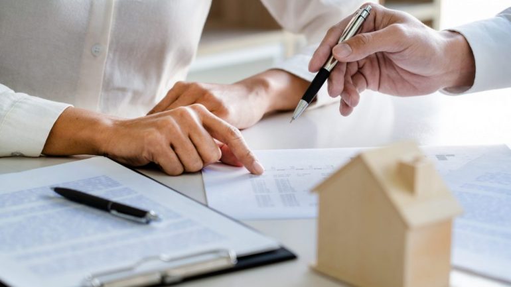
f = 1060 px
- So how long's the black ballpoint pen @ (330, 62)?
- About 13.7 cm
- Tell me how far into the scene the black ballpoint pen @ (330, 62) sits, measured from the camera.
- About 104.9 cm
